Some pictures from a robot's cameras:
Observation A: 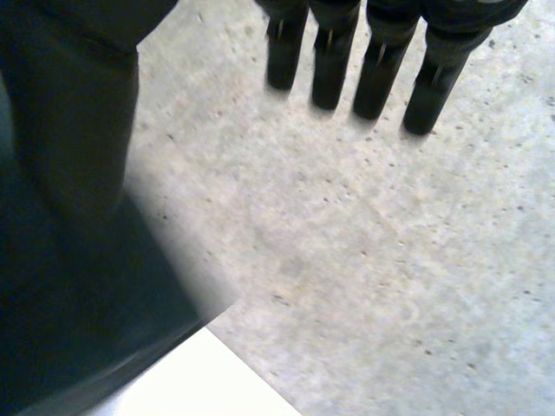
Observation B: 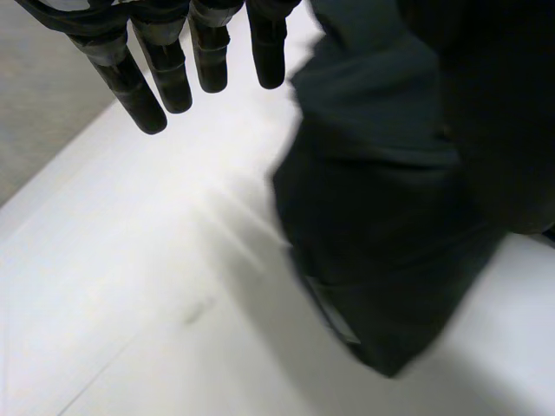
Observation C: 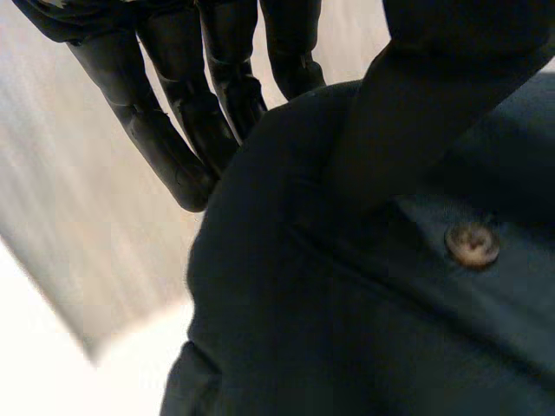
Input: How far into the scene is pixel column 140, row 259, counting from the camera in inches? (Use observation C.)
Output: Close to 24.0 in.
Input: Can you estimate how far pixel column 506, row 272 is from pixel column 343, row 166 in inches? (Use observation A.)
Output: The distance is about 11.6 in.
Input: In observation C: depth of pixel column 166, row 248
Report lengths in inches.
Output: 24.3 in or so.
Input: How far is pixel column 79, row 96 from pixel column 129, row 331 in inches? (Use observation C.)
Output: That's roughly 16.4 in.
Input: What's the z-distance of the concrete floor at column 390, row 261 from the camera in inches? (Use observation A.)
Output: Approximately 20.2 in.
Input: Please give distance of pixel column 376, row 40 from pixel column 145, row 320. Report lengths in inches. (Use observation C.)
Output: Best guess: 26.8 in.
